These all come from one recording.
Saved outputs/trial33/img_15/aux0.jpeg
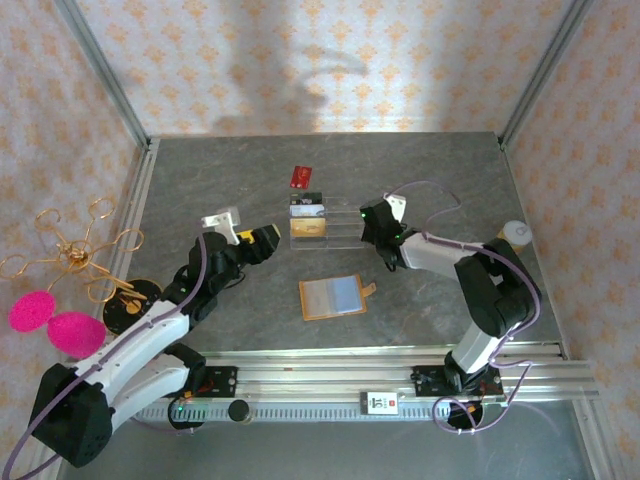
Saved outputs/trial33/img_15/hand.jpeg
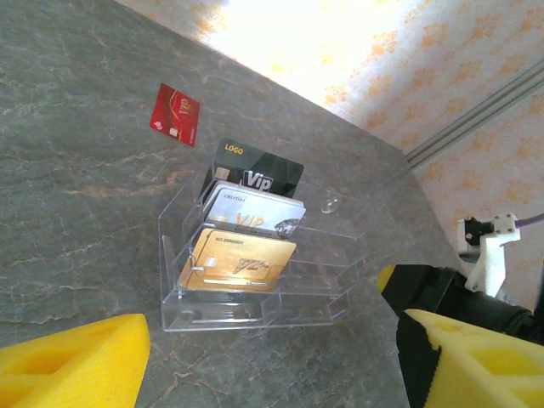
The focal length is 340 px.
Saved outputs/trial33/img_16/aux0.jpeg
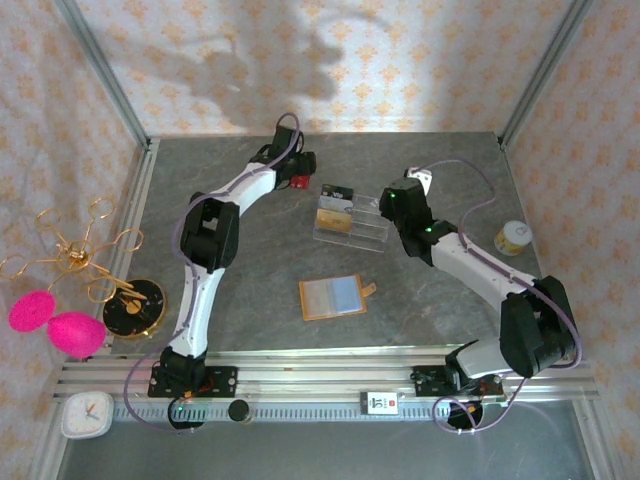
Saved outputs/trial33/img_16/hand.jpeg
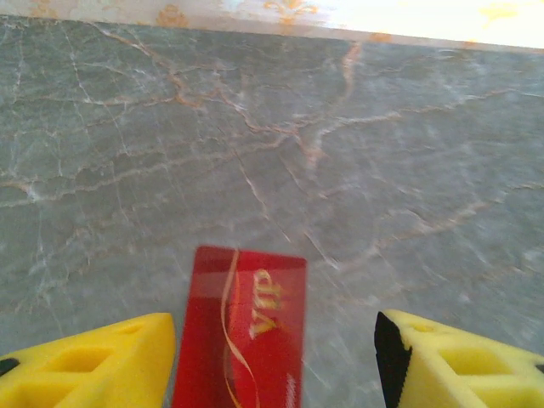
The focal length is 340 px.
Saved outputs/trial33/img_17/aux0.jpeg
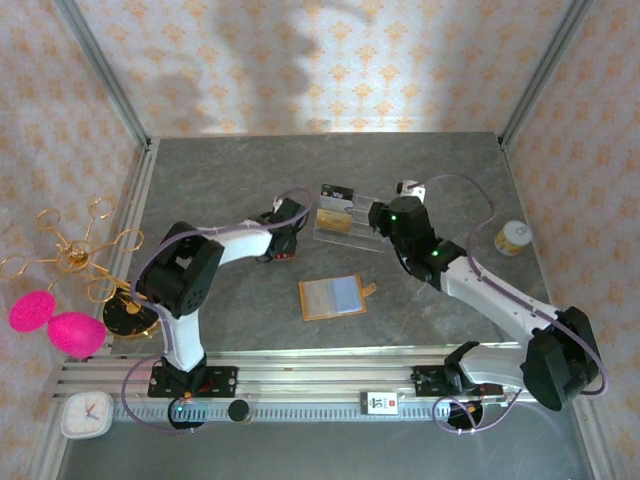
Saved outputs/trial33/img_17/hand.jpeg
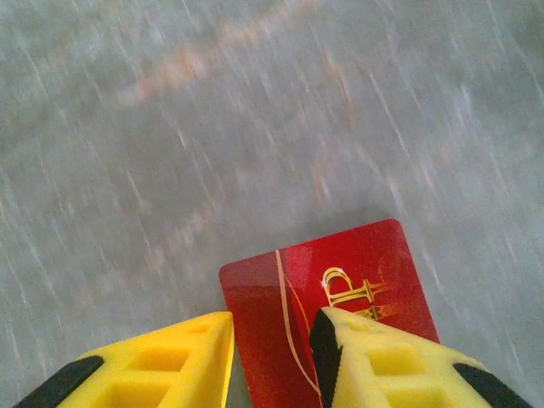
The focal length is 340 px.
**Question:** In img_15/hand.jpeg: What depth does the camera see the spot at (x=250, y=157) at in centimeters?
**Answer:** 26.1

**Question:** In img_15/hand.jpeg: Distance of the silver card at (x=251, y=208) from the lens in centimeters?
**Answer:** 25.9

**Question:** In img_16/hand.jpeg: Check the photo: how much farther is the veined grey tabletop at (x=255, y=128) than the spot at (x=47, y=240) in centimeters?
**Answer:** 3.9

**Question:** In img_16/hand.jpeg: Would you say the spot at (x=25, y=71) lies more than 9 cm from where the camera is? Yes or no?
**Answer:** yes

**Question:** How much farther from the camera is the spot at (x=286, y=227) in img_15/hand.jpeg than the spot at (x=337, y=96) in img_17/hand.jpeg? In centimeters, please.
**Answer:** 19.6

